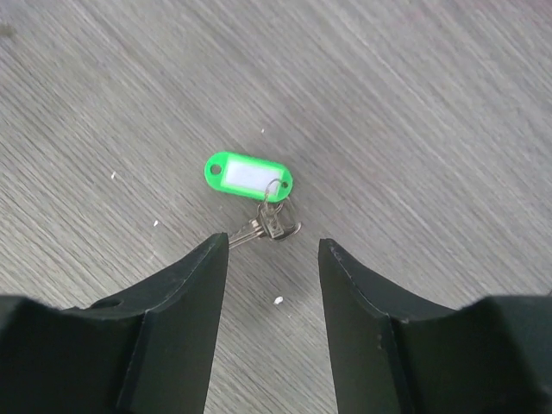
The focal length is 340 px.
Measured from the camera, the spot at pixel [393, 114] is 7.8 in away.
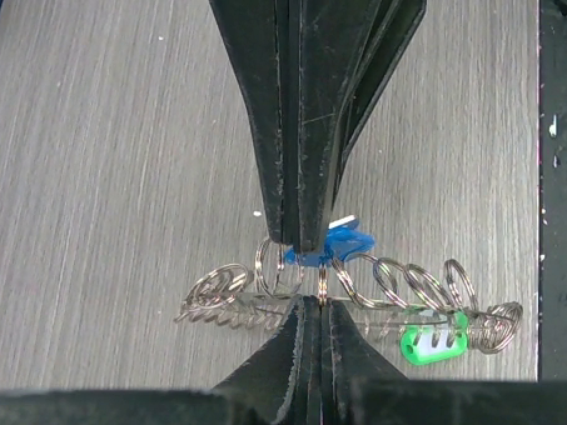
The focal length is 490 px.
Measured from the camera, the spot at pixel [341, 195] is 13.4 in away.
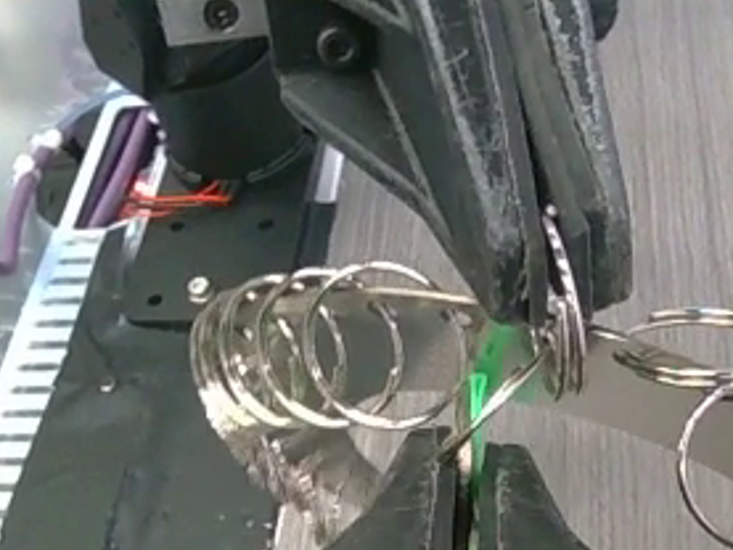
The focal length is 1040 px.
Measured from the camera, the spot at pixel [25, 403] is 16.7 in away.
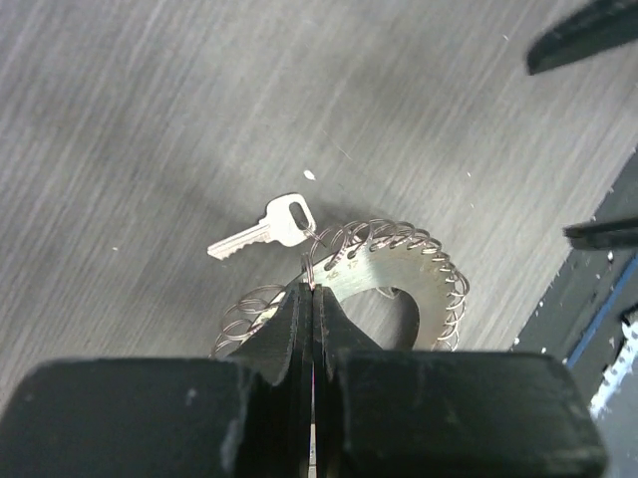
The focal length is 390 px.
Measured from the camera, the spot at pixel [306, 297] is 4.8 in away.
